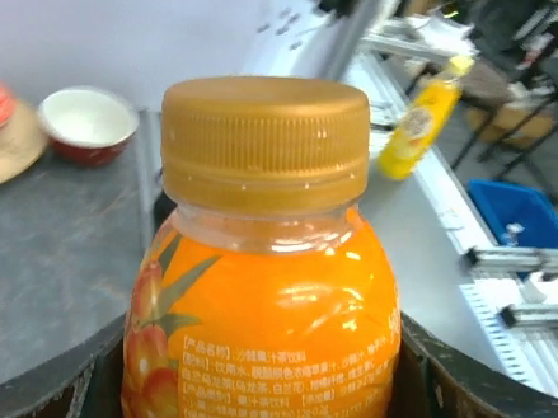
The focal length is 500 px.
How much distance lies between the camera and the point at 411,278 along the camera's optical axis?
718 millimetres

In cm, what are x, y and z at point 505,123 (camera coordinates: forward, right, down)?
(292.2, 130.2, -48.6)

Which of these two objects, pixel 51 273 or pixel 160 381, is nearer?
pixel 160 381

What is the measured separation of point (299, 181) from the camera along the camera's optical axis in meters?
0.087

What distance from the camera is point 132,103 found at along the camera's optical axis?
77.6 centimetres

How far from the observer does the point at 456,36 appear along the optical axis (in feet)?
4.392

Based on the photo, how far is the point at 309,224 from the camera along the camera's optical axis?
0.311ft

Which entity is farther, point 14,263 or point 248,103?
point 14,263

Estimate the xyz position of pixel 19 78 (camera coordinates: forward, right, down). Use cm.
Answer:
(70.0, -36.3, -18.3)

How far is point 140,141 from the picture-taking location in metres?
0.740

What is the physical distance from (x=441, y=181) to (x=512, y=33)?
11.131 feet

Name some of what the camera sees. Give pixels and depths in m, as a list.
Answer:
- orange bottle (262, 375): 0.085 m

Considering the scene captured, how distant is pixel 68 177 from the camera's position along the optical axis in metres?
0.642

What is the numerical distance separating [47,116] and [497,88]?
1632mm

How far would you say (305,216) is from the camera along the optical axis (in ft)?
0.304

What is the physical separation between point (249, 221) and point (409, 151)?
31.16 inches

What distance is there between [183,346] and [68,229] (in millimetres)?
549

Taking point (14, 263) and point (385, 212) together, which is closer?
point (14, 263)
